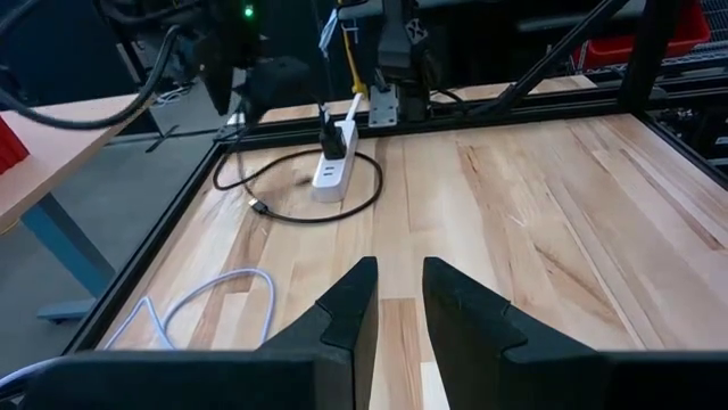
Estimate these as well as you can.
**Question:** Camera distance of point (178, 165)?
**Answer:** approx. 247 centimetres

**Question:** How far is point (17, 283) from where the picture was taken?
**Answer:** approx. 176 centimetres

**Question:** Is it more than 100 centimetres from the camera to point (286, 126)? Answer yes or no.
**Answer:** no

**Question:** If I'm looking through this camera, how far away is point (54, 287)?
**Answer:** approx. 169 centimetres

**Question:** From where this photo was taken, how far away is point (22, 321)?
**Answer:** approx. 155 centimetres

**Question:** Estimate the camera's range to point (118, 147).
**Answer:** approx. 286 centimetres

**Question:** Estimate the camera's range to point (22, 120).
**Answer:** approx. 117 centimetres

